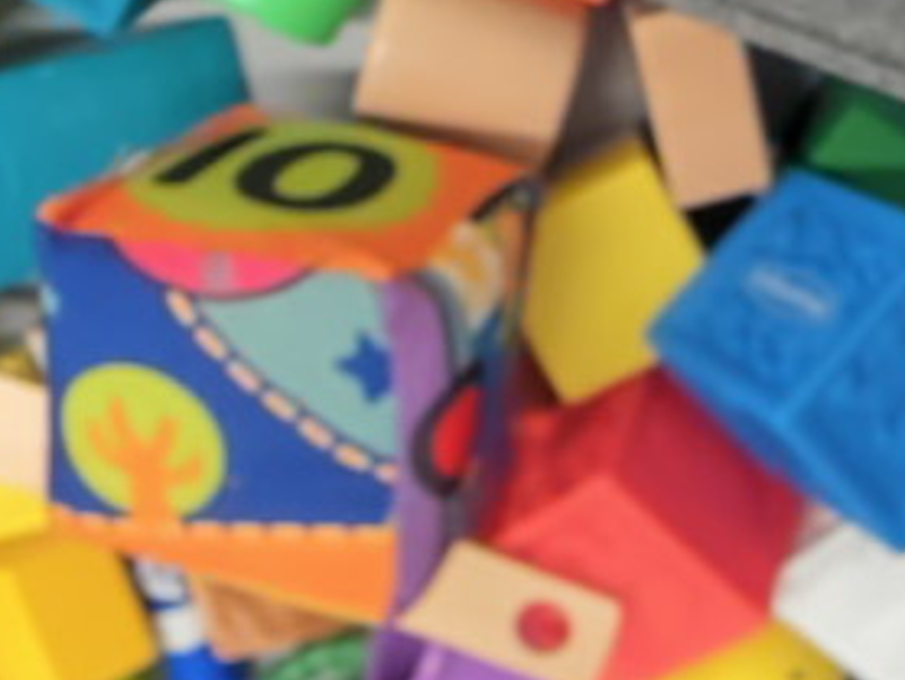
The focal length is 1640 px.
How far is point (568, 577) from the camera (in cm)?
38.6
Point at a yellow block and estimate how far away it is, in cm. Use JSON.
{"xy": [613, 252], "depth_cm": 37.7}
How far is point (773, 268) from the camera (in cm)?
36.3
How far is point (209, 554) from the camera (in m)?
0.327
